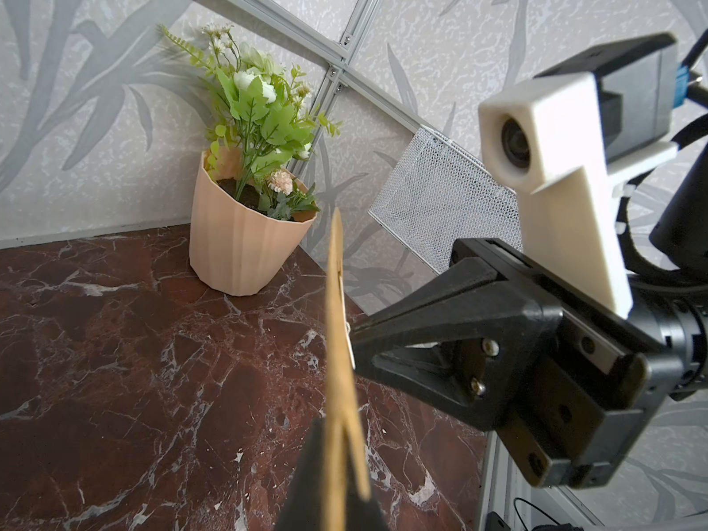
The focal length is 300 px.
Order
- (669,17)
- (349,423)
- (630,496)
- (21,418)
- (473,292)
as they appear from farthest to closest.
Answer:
(630,496) > (669,17) > (21,418) > (473,292) > (349,423)

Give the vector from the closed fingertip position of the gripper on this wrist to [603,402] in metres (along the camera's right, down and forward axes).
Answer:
(0.093, -0.006, 0.015)

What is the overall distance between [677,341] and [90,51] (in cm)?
58.6

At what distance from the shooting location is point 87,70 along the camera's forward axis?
35.5cm

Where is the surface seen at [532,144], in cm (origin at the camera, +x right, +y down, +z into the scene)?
(5.7, -3.7, 10.0)

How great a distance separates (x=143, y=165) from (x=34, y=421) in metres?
0.377

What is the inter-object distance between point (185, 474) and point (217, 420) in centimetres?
6.4

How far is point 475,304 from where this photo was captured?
5.12 inches

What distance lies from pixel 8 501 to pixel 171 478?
0.411ft

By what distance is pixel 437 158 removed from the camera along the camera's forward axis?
586mm

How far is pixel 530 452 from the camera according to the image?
0.129 meters

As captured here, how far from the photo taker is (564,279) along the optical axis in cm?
13.9

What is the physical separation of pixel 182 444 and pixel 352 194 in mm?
584

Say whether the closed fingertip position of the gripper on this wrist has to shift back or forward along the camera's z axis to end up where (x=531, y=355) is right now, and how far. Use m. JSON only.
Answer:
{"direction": "forward", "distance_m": 0.033}

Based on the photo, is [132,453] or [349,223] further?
[349,223]

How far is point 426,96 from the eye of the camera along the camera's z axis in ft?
2.045

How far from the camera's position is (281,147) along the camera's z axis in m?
0.457

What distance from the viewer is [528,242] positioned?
0.506ft

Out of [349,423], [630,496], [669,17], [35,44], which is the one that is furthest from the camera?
[630,496]

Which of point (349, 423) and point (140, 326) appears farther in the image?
point (140, 326)

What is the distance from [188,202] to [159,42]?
277 mm

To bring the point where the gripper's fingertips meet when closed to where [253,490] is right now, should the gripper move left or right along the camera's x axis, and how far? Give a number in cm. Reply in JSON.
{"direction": "left", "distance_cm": 11.1}

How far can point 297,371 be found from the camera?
19.18 inches

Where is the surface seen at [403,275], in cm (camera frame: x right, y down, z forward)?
(11.6, 2.1, 72.9)

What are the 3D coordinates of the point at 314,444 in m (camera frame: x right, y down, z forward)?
(-0.011, 0.045, 0.080)

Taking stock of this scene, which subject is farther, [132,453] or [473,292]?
[132,453]

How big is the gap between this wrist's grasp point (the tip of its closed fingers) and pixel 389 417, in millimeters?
480
